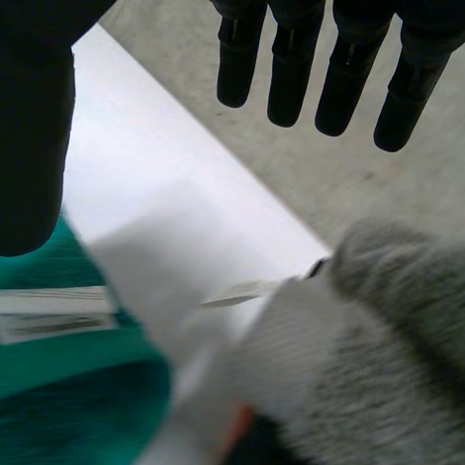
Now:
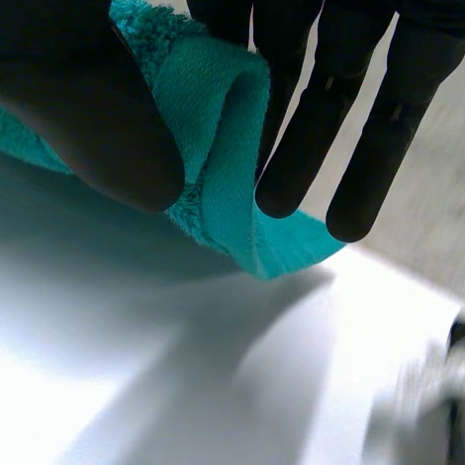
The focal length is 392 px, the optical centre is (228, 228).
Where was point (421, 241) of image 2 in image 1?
[324, 197]
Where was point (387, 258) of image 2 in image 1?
[288, 205]
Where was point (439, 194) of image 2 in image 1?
[353, 155]
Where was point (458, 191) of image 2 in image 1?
[371, 157]
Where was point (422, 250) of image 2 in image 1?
[322, 206]
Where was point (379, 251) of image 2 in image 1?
[283, 197]
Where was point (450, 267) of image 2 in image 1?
[341, 228]
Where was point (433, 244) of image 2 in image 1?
[333, 203]
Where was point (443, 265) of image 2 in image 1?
[336, 225]
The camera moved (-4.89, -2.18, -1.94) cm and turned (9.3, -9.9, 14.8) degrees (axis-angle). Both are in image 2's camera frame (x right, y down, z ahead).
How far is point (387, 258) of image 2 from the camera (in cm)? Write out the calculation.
Same point in image 1: (288, 205)
Lens distortion: small
With the camera's turn undone = (288, 205) rotated by (-9.3, 9.9, -14.8) degrees = (359, 244)
Disparity in x = 359 - 387 = -28 px
Pixels from centre = 359 - 228 = 131 px
Depth = (focal length * move right - pixels from centre * move ahead) / disparity = (392 * (-4.89) - 131 * (-1.94)) / (-28) = (-1916.88 - (-254.14)) / (-28) = -1662.74 / (-28) = 59.4 cm
